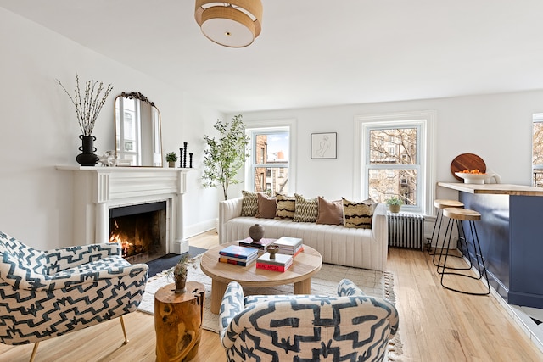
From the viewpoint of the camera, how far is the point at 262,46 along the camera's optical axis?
2518mm

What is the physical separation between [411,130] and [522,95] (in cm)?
144

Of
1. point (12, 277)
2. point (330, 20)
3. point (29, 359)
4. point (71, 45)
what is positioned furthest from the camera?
point (71, 45)

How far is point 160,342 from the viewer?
1.52 meters

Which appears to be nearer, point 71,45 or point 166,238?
point 71,45

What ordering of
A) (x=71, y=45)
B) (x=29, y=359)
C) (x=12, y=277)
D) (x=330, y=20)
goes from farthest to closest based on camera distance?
(x=71, y=45) → (x=330, y=20) → (x=29, y=359) → (x=12, y=277)

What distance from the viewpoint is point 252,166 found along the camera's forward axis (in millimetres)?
5453

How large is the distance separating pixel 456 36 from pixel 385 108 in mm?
2092

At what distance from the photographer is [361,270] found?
3.04 metres

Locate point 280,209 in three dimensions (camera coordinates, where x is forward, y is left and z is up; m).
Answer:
(3.87, -0.13, -0.43)

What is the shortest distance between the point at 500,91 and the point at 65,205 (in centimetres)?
562

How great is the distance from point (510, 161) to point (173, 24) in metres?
4.68

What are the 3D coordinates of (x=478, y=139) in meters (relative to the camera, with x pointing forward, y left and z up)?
(3.92, -3.10, 0.62)

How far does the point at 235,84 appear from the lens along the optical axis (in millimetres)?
3623

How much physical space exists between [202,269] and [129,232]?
5.89 ft

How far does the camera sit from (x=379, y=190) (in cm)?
459

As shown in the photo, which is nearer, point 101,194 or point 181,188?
point 101,194

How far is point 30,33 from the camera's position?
2254 millimetres

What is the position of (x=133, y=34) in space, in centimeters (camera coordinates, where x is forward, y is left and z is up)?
(238, 126, 134)

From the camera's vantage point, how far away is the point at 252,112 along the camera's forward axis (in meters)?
5.24

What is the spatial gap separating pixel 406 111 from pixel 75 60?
4468 mm

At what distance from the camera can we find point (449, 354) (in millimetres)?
1686

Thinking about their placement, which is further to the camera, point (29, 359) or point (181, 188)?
point (181, 188)
